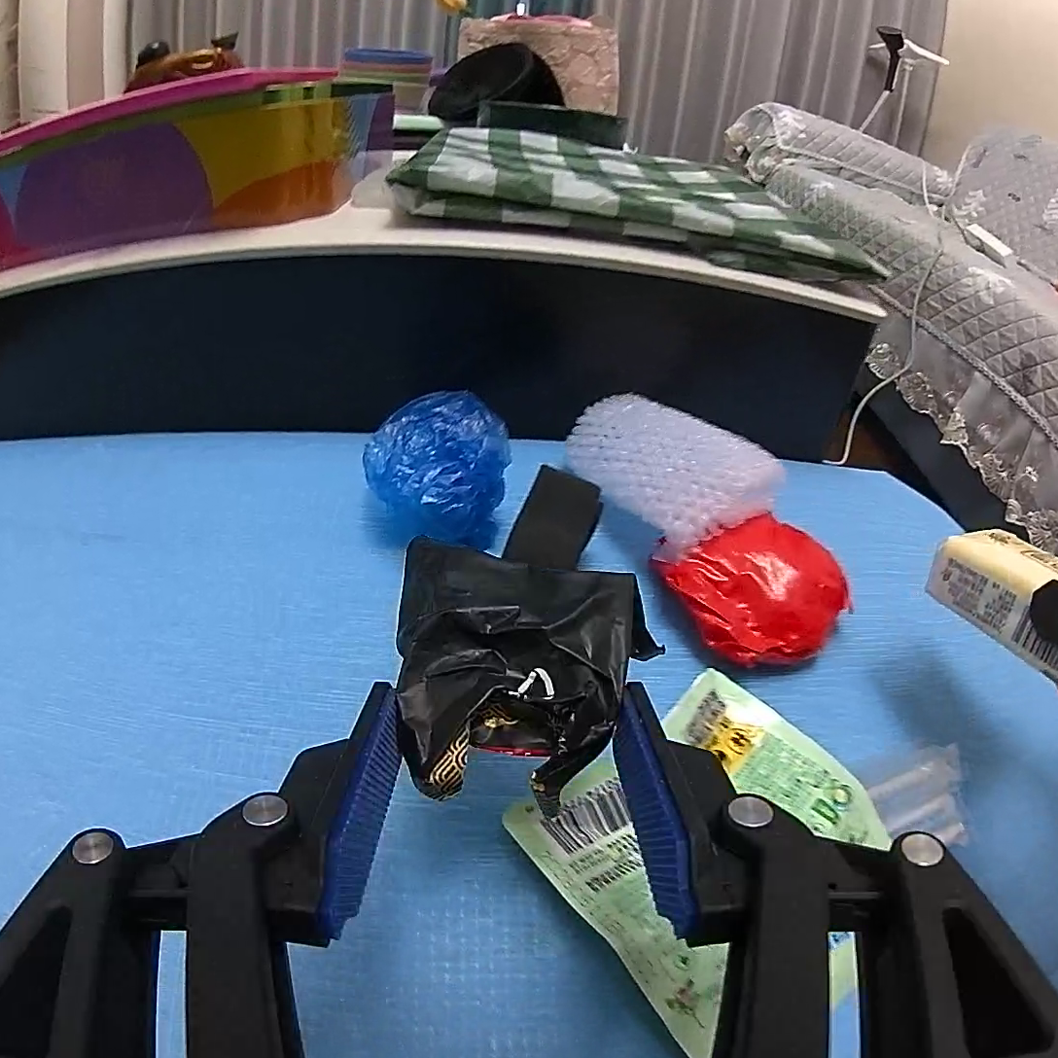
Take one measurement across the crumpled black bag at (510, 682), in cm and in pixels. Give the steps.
Actual size ≈ 4.5 cm
Edges: (401, 664), (621, 701)
Size in pixels = √((621 − 401)² + (701 − 664)²) = 223 px
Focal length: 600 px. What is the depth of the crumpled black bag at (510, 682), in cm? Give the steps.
Distance = focal length × actual size / size in pixels = 600 × 4.5 / 223 = 12.1 cm
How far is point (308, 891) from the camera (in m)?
0.06
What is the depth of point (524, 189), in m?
0.24
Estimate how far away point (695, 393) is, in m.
0.29
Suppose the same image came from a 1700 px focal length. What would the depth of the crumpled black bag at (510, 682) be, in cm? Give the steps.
Distance = focal length × actual size / size in pixels = 1700 × 4.5 / 223 = 34.3 cm
